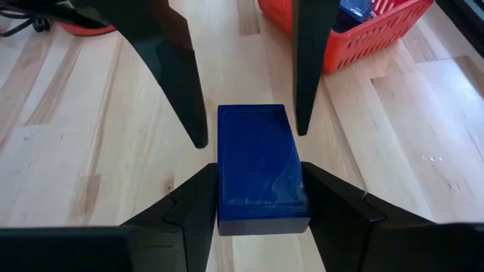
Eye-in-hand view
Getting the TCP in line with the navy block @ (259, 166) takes 0.003 m left and 0.009 m up.
